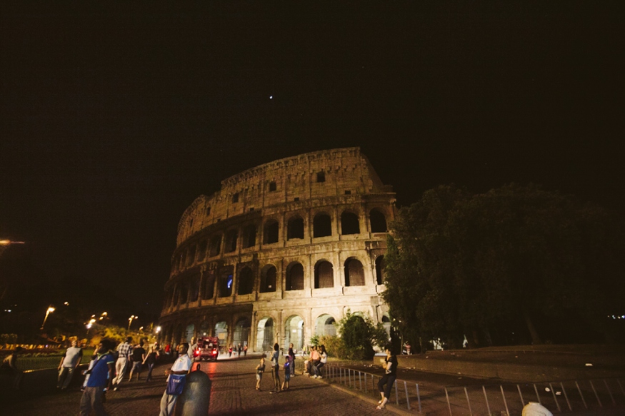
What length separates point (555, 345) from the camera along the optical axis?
1080 cm

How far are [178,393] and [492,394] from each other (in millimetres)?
7479

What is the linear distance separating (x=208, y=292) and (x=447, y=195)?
2544cm

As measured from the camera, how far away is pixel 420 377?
11000 mm

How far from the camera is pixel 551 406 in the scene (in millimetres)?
6211

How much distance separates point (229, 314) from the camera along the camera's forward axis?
88.5 ft

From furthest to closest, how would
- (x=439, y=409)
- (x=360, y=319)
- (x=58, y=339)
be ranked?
(x=58, y=339)
(x=360, y=319)
(x=439, y=409)

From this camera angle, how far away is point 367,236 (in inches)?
1003

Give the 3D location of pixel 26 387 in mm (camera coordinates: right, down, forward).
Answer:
(-7817, 4925, 7867)

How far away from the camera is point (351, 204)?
27172 millimetres

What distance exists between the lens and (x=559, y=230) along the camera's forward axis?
11.9 metres

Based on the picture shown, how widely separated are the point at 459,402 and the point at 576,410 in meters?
2.16

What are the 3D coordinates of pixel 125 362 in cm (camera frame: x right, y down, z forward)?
(-581, 481, 892)

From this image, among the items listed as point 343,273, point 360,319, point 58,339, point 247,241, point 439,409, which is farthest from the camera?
point 58,339

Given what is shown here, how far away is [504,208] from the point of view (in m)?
12.9

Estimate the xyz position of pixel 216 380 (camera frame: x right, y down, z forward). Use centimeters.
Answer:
(-371, 665, 1105)

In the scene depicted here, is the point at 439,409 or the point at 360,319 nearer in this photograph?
the point at 439,409

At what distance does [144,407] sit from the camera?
690cm

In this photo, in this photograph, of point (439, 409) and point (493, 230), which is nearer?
point (439, 409)

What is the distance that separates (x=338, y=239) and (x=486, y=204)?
45.4 feet

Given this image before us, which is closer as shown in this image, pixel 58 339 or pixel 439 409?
pixel 439 409

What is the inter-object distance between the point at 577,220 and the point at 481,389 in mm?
9244

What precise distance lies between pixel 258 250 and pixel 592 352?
23504 millimetres
